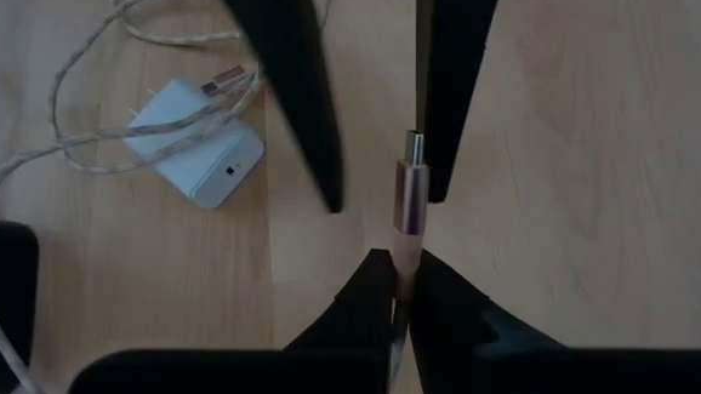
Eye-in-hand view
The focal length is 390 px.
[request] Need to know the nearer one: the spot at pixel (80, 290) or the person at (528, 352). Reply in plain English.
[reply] I'd need a view that shows the person, and this one doesn't.
[request] Find out if the spot at pixel (640, 318) is farther than 3 in from the camera
[reply] yep
[request] dist the spot at pixel (354, 227) to the spot at pixel (34, 293) in inches? No need to be exact. Reply in plain English.
[reply] Straight line: 6 in.
